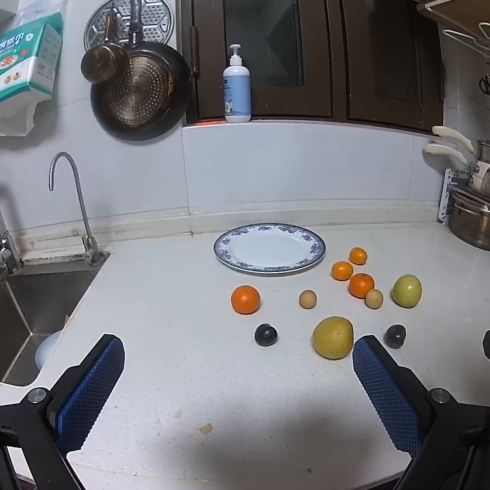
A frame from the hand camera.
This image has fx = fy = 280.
Query: Tell me the width of the lone orange in the real world.
Result: 4.1 cm
Query: Which one is farther, camera-wise: the green apple or the yellow pear?
Result: the green apple
Query: Does the blue-rimmed plate or the white countertop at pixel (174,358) sit farther from the camera?
Result: the blue-rimmed plate
